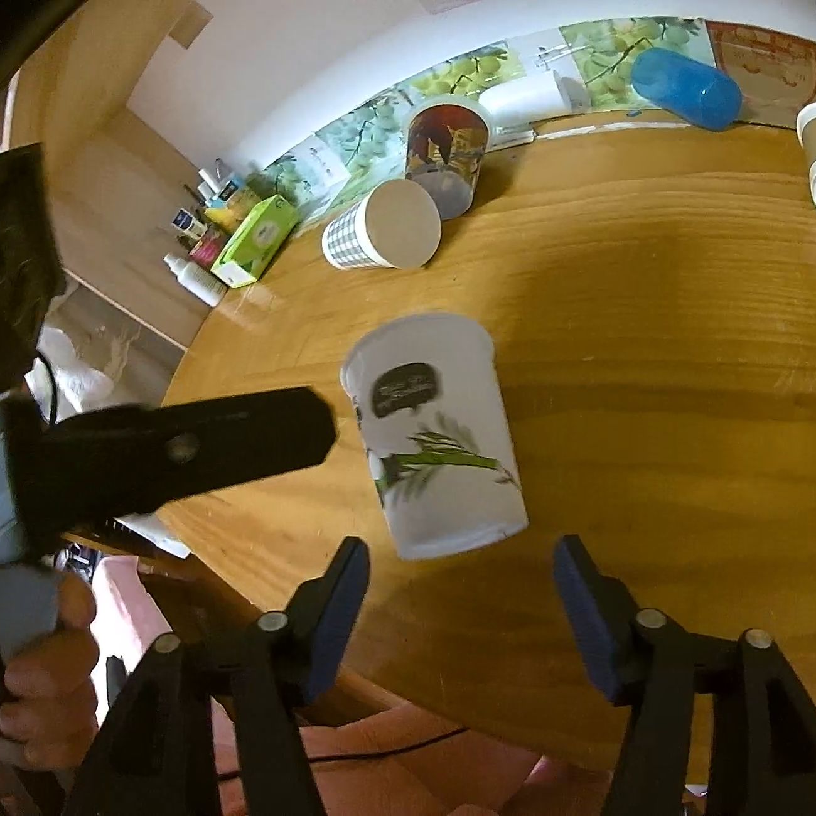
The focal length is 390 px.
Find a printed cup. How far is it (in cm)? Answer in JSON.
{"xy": [448, 128], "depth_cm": 24.3}
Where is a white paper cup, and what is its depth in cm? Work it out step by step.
Location: (420, 381)
Endpoints: (367, 456), (504, 412)
Size in pixels = √((504 - 367)² + (456 - 412)²) = 144 px
Actual size ≈ 5.1 cm
Depth = focal length · actual size / size in pixels = 390 · 5.1 / 144 = 13.8 cm
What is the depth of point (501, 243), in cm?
24.7
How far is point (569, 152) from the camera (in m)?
0.262
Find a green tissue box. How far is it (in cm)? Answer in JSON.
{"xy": [249, 250], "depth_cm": 42.7}
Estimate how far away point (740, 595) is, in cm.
11.3
